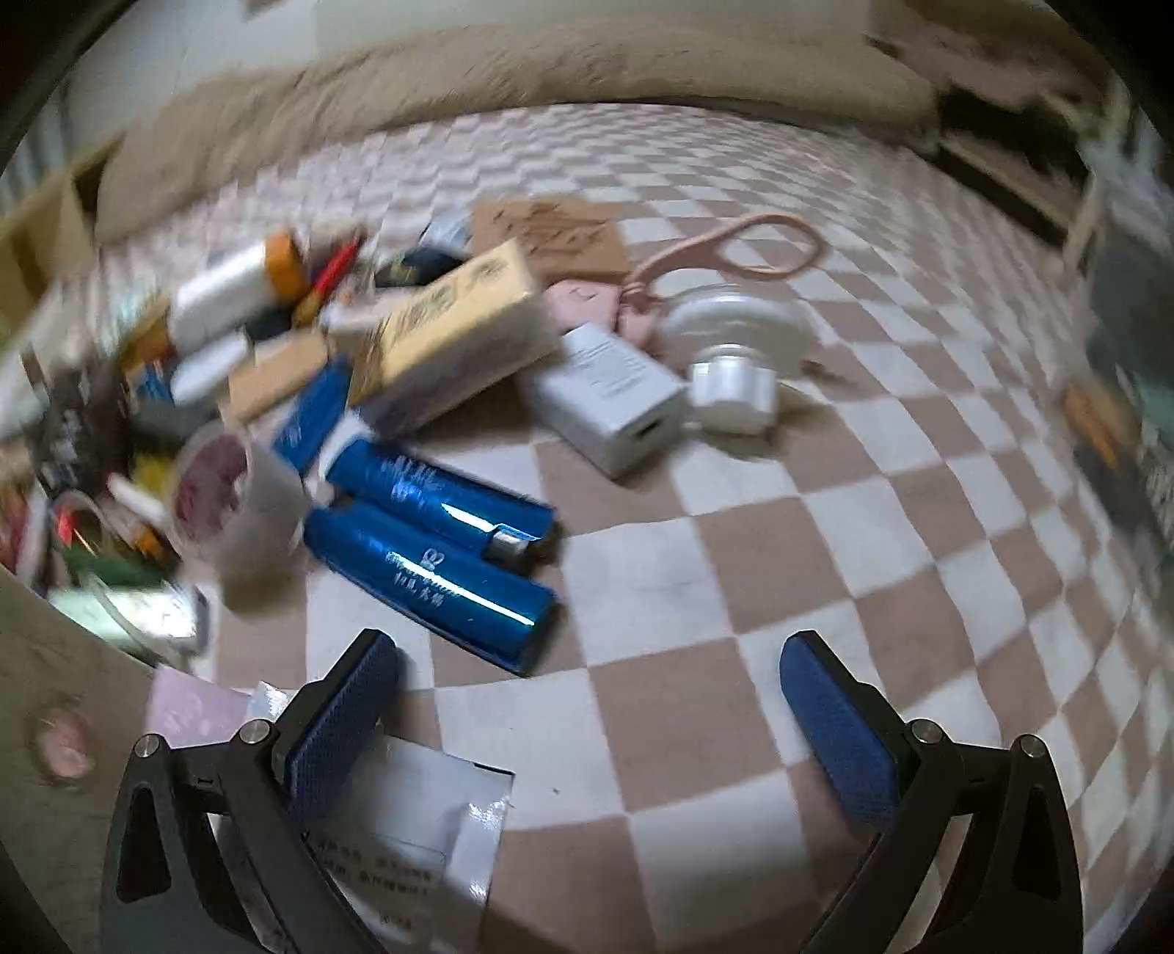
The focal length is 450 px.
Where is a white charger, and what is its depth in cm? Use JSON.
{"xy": [617, 405], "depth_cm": 12.8}
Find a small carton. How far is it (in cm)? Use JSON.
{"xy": [483, 323], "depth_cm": 12.1}
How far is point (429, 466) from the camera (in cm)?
13.3
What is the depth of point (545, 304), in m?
0.127
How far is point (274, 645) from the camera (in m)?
0.106
